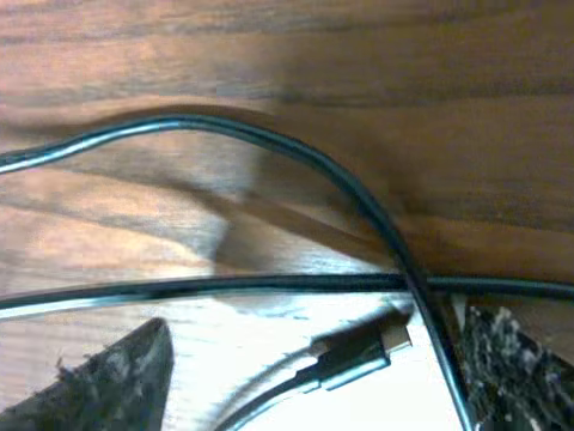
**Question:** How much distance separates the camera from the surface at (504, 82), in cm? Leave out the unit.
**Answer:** 7.9

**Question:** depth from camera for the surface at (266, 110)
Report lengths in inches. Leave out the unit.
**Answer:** 3.8

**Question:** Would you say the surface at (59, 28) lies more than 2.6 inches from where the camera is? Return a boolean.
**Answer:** true

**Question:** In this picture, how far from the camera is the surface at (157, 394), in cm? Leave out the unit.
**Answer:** 9.0

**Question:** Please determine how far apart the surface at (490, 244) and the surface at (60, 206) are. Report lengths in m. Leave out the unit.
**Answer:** 0.122

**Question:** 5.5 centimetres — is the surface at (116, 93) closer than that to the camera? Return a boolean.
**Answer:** false

